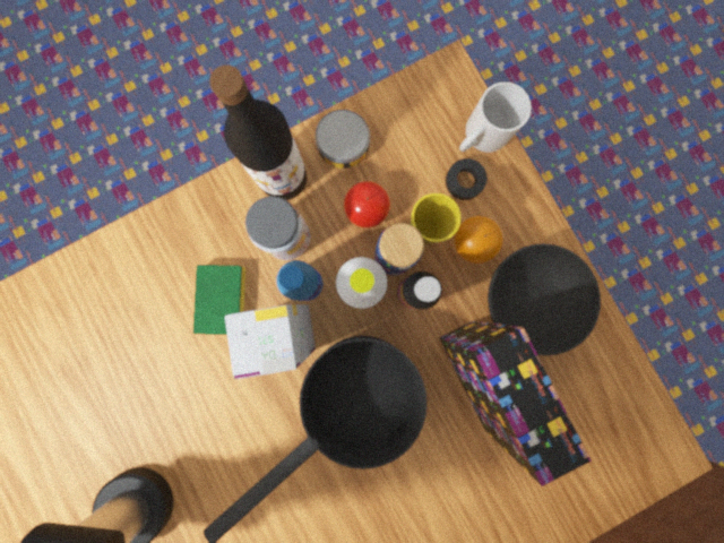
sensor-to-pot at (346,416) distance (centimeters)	66.4
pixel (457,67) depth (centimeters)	71.3
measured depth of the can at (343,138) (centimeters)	66.6
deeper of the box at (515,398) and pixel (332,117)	pixel (332,117)
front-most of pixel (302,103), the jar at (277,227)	jar at (277,227)
